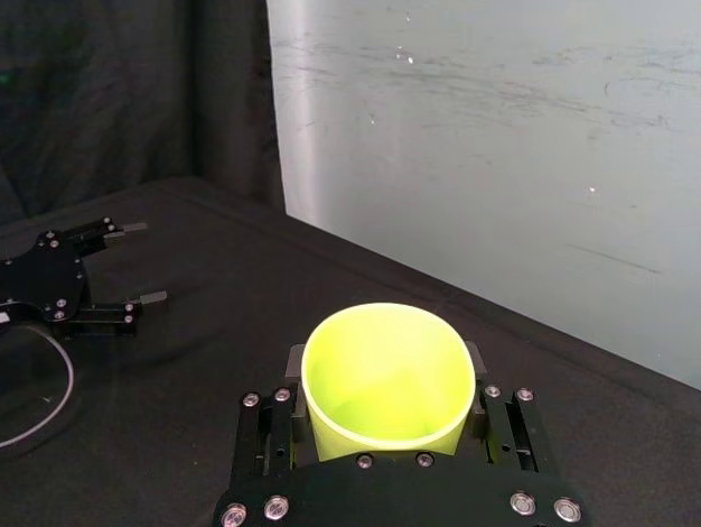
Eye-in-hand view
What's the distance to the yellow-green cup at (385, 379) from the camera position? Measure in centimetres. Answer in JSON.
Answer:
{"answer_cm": 19}
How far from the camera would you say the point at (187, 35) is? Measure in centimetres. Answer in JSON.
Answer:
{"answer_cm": 72}
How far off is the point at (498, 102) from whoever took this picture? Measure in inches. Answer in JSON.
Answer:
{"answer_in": 25}
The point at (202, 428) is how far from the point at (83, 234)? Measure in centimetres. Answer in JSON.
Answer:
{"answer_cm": 18}
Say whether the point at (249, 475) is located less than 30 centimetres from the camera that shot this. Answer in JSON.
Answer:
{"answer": true}
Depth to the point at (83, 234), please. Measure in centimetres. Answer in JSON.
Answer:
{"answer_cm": 35}
